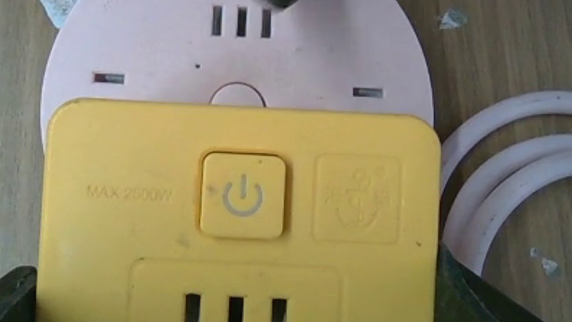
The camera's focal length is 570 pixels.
If paper is unrolled rightward across the image from beyond both, which of the yellow plug block located at [273, 321] or the round pink socket vanishes under it second?
=> the yellow plug block
If the round pink socket is pushed straight away from the yellow plug block located at [273, 321], which way does the round pink socket slide in the image, left or right?
=> left
Which fits the blank to make this true, closer to or farther from: 'the yellow plug block located at [273, 321] is ___ the camera than the round pink socket'?
=> closer to
When rendering a z-buffer whose values increase with distance from the camera, which has the larger value, the round pink socket or the yellow plug block located at [273, 321]?
=> the round pink socket
